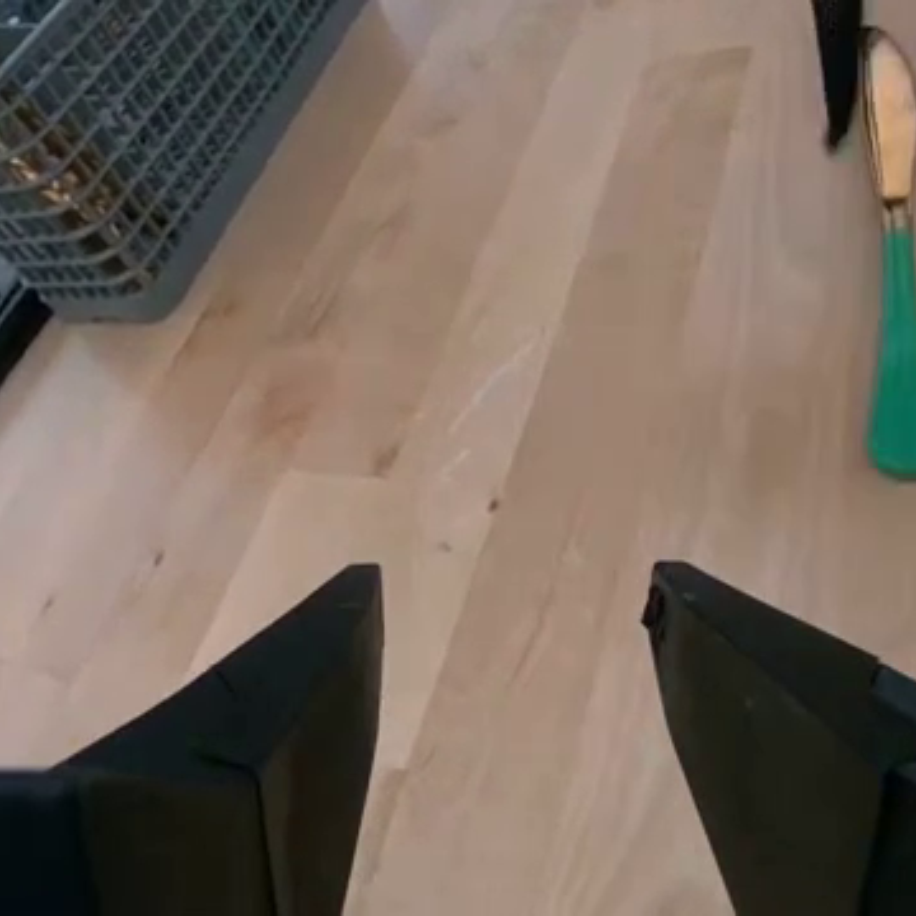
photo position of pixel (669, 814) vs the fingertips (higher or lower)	Lower.
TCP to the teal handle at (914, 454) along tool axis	5.2 inches.
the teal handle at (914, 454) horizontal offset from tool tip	Right by 5.1 inches.
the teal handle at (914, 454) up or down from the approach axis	Down.
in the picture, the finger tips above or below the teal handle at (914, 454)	Below.
